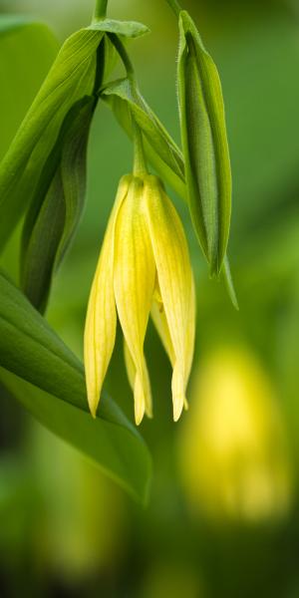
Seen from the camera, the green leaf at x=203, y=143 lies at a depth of 23 centimeters.
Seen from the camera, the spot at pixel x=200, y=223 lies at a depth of 23 centimeters.
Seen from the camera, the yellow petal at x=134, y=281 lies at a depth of 24 centimeters.
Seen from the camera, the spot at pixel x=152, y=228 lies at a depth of 24 centimeters.
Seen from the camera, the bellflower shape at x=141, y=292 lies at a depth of 24 centimeters.
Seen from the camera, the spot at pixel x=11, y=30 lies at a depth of 29 centimeters.
